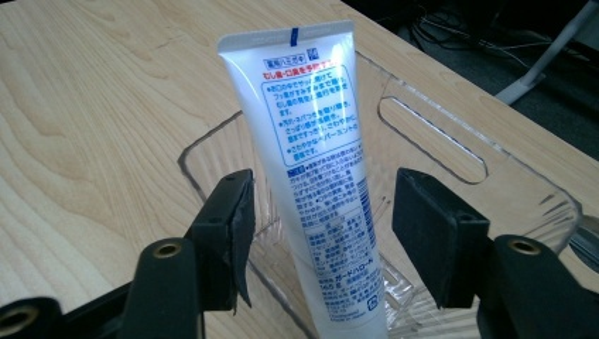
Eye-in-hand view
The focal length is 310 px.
(1) Estimate the true distance between the spot at pixel (533, 81) and the spot at pixel (139, 19). Answer in mm.
Solution: 1567 millimetres
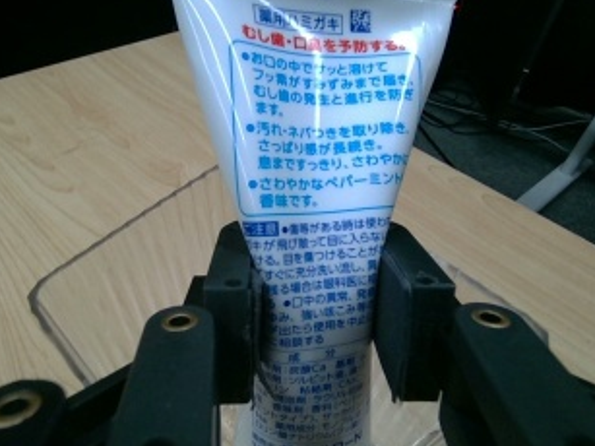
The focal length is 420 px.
(2) Estimate the true distance between the white toothpaste tube at (322, 154) and the spot at pixel (421, 260). Answer in mm.
Solution: 28 millimetres
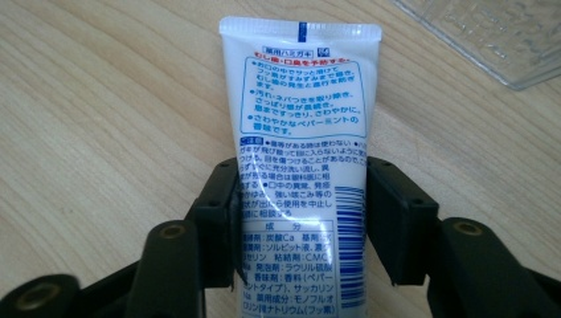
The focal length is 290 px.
(3) Estimate the true distance between the spot at pixel (351, 293) and the tube at (301, 164). Answer in mm.
Solution: 36 millimetres
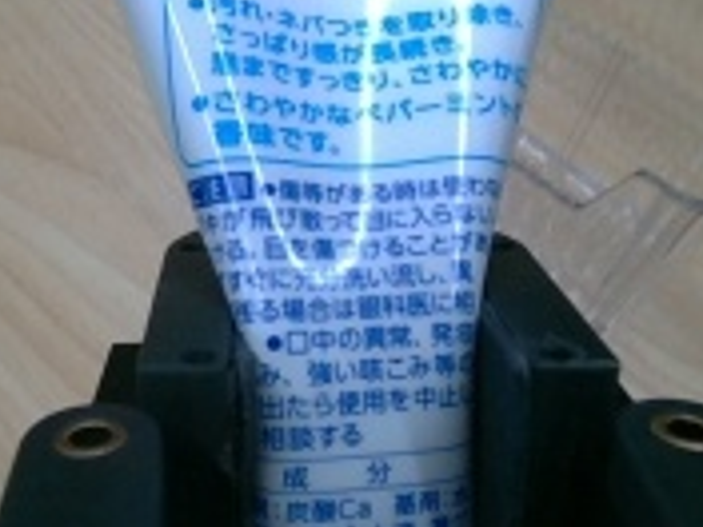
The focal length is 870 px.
(4) Estimate the true distance between the spot at pixel (173, 345) and the white toothpaste tube at (353, 53). Answer in mm.
Solution: 32 millimetres
